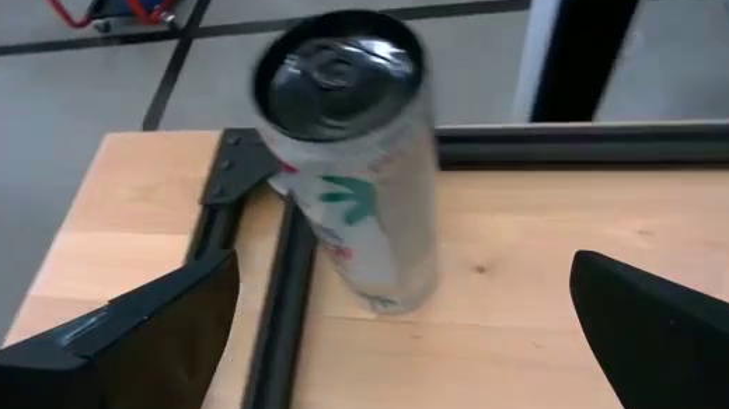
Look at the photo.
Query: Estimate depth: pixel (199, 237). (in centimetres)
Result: Its depth is about 28.6 cm.
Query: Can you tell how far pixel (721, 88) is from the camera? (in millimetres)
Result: Looks like 1365 mm.
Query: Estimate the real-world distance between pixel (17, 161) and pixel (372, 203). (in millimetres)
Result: Roughly 1868 mm in a straight line.
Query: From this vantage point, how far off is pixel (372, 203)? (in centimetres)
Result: About 16.7 cm from the camera.
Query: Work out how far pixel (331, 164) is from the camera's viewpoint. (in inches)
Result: 5.8 in or so.
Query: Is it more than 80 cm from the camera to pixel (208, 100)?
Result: Yes.
